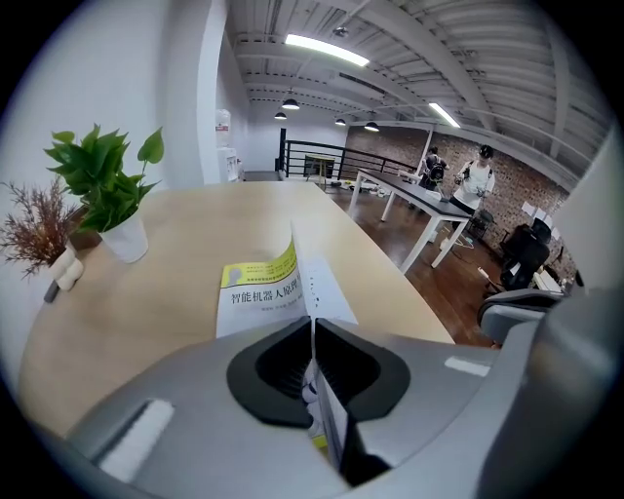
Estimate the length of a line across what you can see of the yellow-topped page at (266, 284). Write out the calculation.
Actual span ≈ 12.9 cm
Edges: (218, 296), (300, 277)
Apparent span = √((300 - 218)² + (296 - 277)²) = 84 px
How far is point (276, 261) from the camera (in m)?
0.26
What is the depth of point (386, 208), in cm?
213.8
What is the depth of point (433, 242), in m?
2.02
